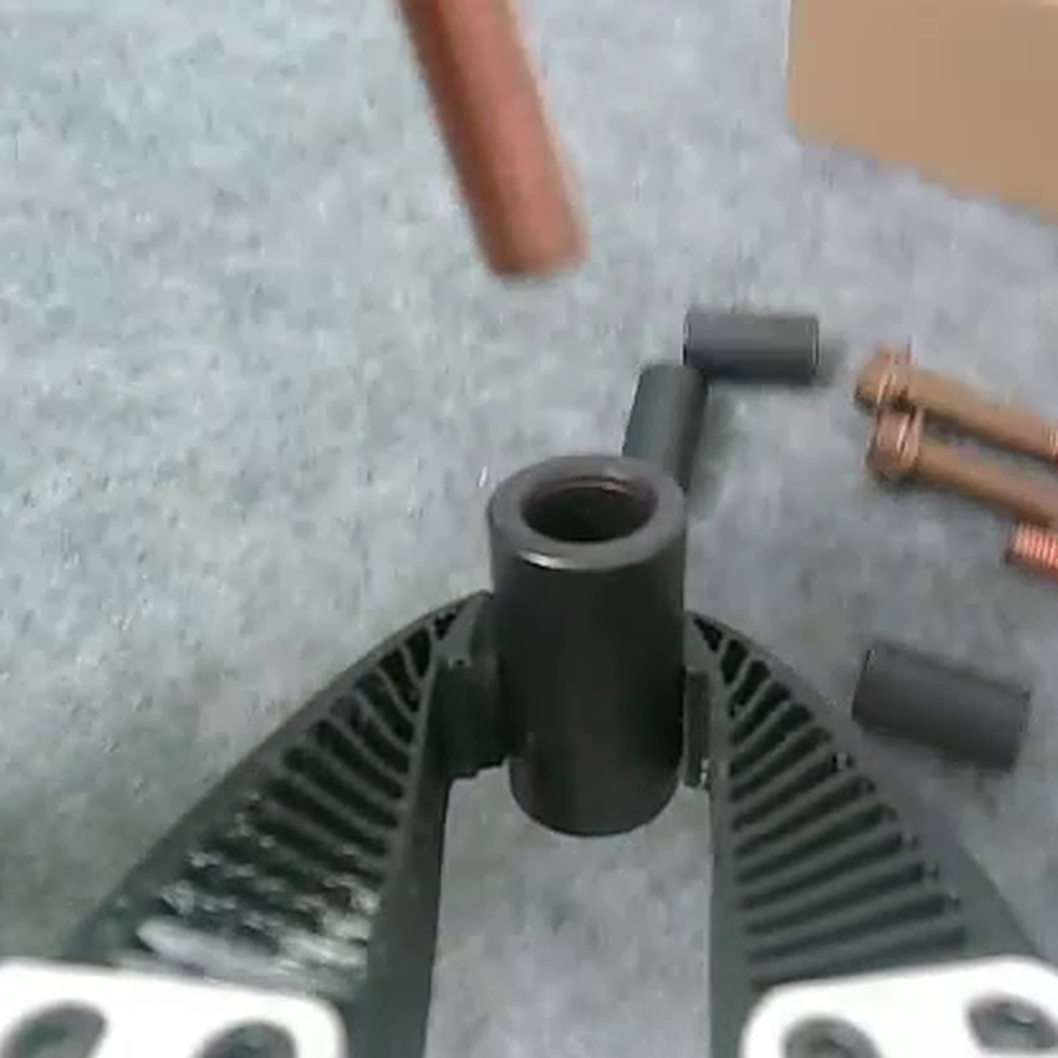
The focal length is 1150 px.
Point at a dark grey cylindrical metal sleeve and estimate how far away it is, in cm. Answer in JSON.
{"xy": [590, 623], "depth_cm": 11.0}
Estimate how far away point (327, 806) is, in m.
0.09
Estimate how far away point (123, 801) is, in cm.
24.6
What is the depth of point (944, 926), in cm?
8.5
